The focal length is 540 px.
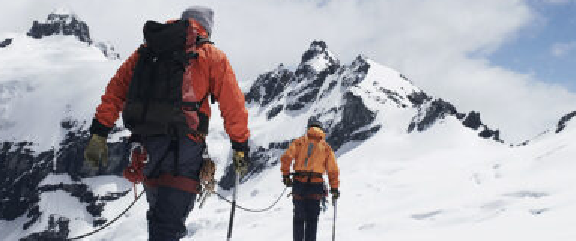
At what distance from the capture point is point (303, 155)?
33.0ft

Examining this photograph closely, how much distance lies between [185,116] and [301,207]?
565cm

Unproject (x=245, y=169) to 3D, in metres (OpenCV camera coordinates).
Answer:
(-0.43, 0.50, 5.44)

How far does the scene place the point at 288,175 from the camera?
1016 cm

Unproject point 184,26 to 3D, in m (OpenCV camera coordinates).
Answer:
(-0.90, -0.81, 4.60)

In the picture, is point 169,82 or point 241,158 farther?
point 241,158

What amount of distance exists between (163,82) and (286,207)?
51999 mm

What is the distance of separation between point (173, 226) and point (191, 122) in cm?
90

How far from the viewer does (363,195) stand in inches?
1967

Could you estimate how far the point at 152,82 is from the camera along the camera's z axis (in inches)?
181

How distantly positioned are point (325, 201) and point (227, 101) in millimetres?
5850

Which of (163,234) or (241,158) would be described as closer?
(163,234)

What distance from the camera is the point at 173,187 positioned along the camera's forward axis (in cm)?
459

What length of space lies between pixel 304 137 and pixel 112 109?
5.82 m

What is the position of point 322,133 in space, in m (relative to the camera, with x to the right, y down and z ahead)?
(0.63, 0.24, 10.00)

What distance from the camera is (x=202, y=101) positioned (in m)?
4.79

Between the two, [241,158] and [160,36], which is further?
[241,158]

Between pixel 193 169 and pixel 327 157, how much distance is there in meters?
5.62

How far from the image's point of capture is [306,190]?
9872 mm

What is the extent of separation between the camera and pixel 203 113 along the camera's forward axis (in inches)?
190

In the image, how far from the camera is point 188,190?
467 centimetres
